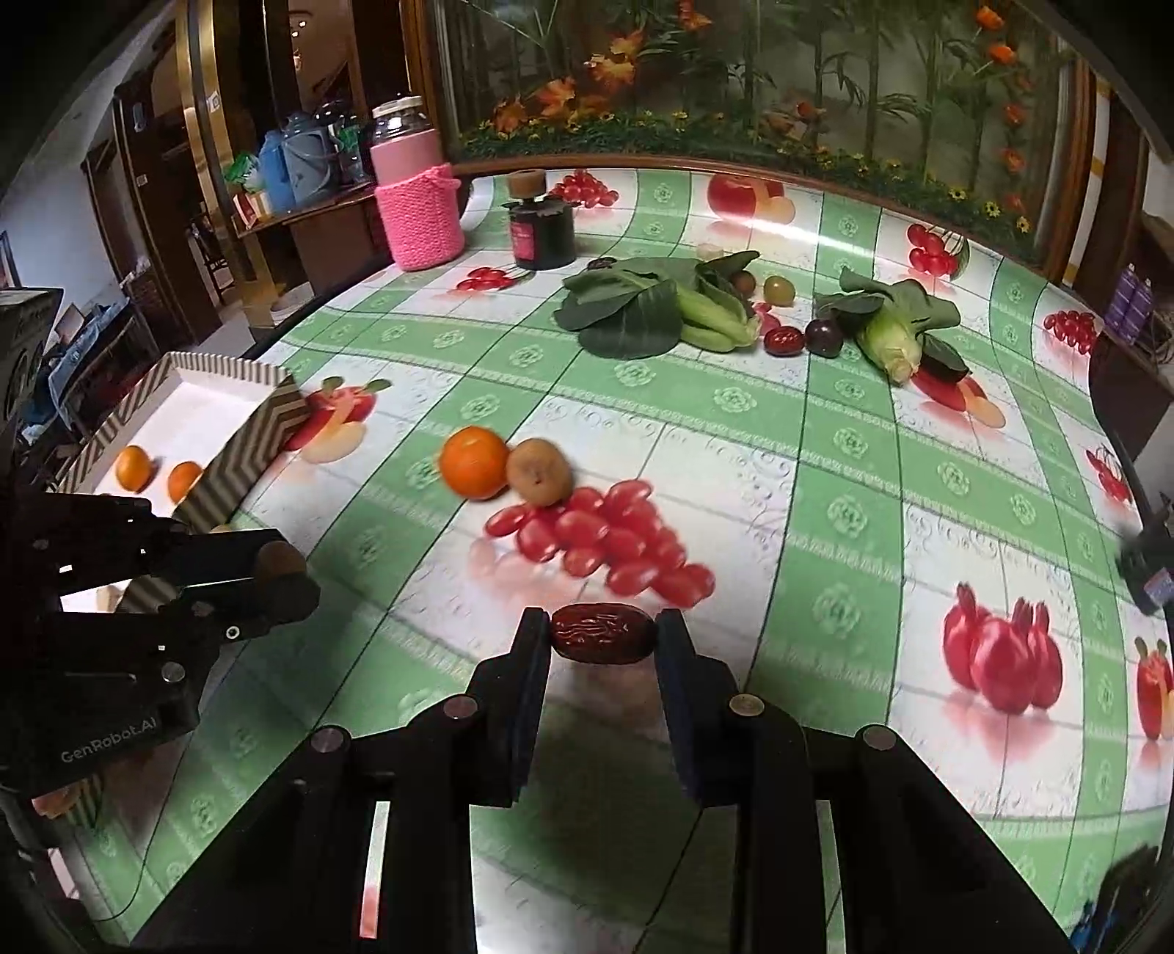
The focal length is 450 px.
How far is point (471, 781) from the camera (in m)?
0.065
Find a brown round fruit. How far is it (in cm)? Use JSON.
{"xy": [536, 468], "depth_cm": 17.7}
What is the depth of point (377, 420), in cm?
23.8
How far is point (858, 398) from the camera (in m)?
0.235
